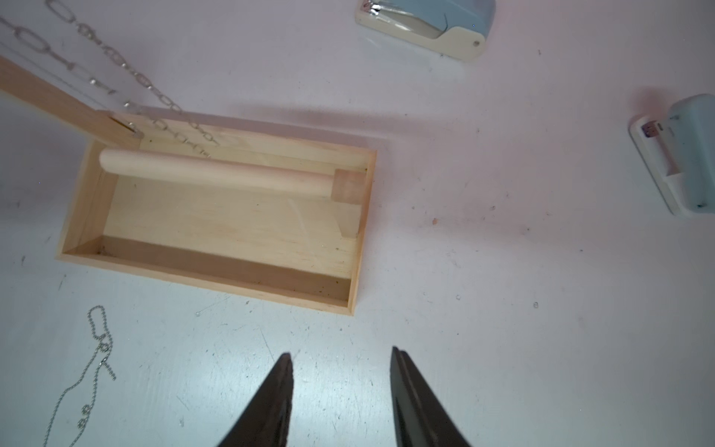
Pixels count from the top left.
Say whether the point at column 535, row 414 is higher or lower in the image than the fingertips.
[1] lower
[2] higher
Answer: 1
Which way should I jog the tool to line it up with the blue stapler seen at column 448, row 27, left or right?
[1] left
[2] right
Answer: 2
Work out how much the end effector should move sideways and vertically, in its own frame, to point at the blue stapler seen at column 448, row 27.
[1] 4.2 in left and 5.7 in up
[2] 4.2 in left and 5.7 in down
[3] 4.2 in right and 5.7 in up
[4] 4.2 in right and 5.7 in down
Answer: 3
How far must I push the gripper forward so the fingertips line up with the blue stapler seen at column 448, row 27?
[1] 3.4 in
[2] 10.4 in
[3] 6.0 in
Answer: 2
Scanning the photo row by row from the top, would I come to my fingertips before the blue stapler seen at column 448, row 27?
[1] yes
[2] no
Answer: 2
